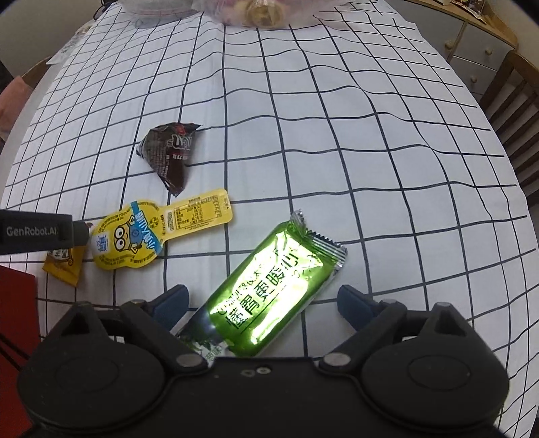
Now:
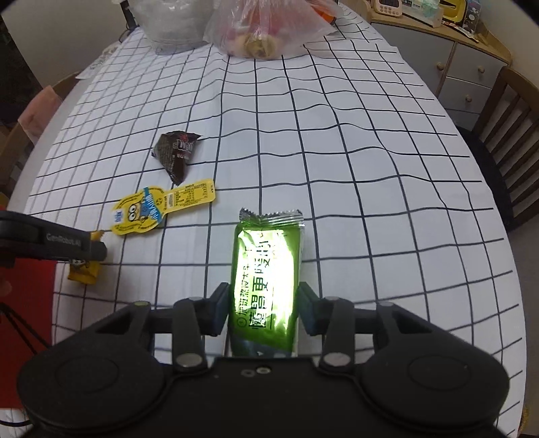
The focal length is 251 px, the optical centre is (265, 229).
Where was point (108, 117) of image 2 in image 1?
[81, 105]
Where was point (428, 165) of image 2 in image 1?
[470, 167]
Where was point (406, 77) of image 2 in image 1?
[431, 58]
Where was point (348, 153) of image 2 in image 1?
[390, 151]
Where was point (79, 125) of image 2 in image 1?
[49, 119]
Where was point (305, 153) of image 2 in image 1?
[341, 151]
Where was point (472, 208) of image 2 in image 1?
[510, 217]
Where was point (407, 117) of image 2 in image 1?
[442, 106]
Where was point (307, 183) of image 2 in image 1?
[349, 191]
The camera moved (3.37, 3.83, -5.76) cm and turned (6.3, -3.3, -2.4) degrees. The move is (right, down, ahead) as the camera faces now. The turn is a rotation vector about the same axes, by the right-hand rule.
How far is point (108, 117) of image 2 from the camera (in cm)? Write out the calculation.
Match in image 1: (81, 105)
Lens distortion: too large to triangulate
Estimated depth ≈ 33.7 cm
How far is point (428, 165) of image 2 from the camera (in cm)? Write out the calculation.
Match in image 1: (470, 167)
Lens distortion: too large to triangulate
Estimated depth ≈ 23.2 cm
